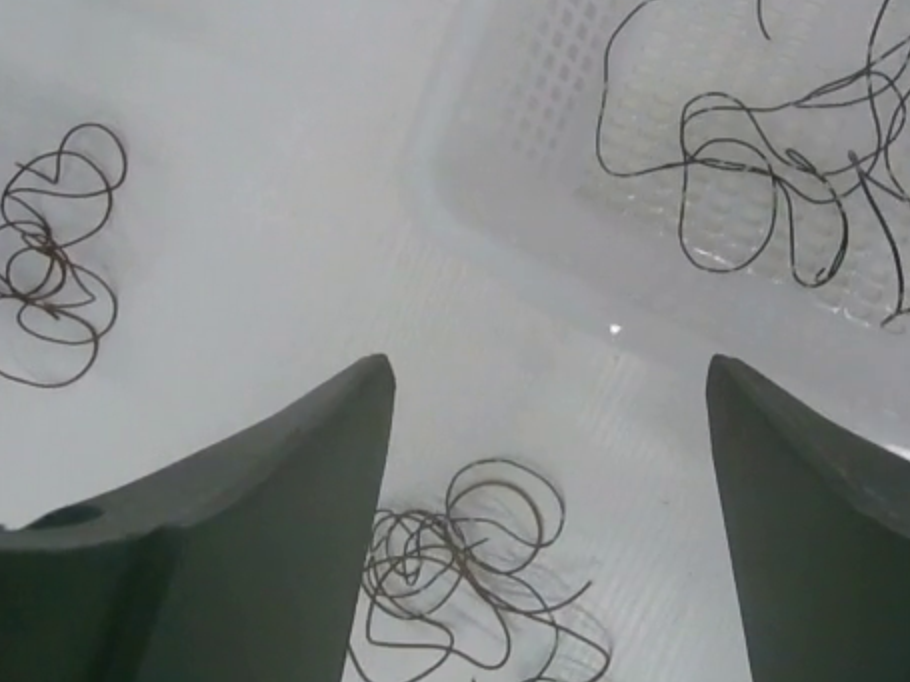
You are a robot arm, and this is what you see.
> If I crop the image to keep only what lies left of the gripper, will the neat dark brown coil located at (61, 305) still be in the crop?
yes
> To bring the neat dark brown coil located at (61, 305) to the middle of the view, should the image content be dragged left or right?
right
